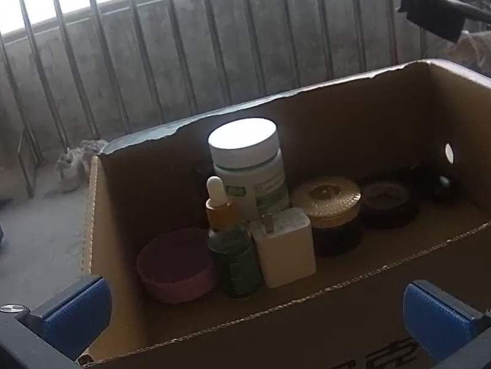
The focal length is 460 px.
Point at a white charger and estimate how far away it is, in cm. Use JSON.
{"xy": [287, 246], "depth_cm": 37.6}
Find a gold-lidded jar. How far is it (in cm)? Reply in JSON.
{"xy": [329, 209], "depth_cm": 39.6}
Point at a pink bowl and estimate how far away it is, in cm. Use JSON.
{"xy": [174, 267], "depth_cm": 40.4}
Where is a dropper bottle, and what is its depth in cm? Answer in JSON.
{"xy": [232, 243], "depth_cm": 36.3}
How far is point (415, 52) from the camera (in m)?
1.86
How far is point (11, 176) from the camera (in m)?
1.78
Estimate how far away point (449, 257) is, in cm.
22.9
